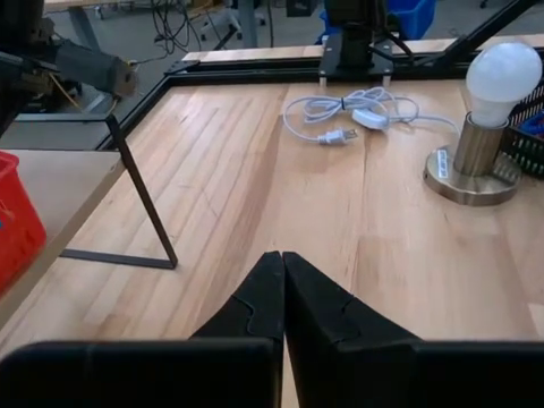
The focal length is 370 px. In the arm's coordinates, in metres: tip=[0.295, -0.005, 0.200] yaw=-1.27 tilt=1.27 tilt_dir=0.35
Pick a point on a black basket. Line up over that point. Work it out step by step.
Black basket: pixel (538, 156)
Where the gripper would land: below the picture
Gap right in the picture ≈ 0.284 m
Gap up in the picture ≈ 0.274 m
Picture right, in the arm's axes = (cos(yaw), sin(yaw)) = (cos(-1.27), sin(-1.27)) = (0.296, -0.955)
Picture up, in the arm's axes = (-sin(yaw), cos(yaw)) = (0.955, 0.296)
Move = gap right × picture right + gap up × picture up = 0.284 × (0.296, -0.955) + 0.274 × (0.955, 0.296) = (0.346, -0.190) m
New position = tip + move = (0.295, -0.005) + (0.346, -0.190) = (0.641, -0.195) m
Length of the move = √(0.346² + (-0.190)²) = 0.395 m
Already lined up (within 0.02 m)? 0.395 ≥ 0.02, so no
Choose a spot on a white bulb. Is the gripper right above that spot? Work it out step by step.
White bulb: pixel (507, 68)
Where the gripper would land: below the picture
Gap right in the picture ≈ 0.217 m
Gap up in the picture ≈ 0.264 m
Picture right, in the arm's axes = (cos(yaw), sin(yaw)) = (cos(-1.27), sin(-1.27)) = (0.296, -0.955)
Picture up, in the arm's axes = (-sin(yaw), cos(yaw)) = (0.955, 0.296)
Move = gap right × picture right + gap up × picture up = 0.217 × (0.296, -0.955) + 0.264 × (0.955, 0.296) = (0.316, -0.129) m
New position = tip + move = (0.295, -0.005) + (0.316, -0.129) = (0.611, -0.134) m
Length of the move = √(0.316² + (-0.129)²) = 0.341 m
Lined up (within 0.02 m)? 0.341 ≥ 0.02, so no
